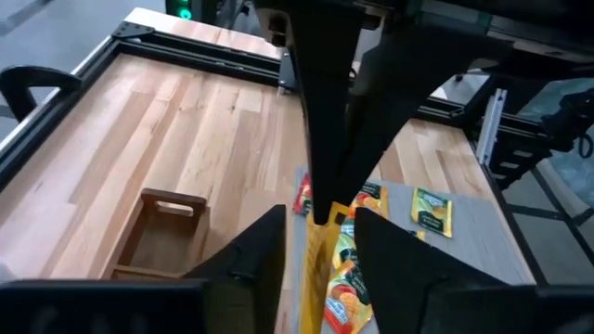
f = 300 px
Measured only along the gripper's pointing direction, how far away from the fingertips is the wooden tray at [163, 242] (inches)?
7.9

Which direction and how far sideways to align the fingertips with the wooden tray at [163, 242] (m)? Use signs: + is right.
-0.169

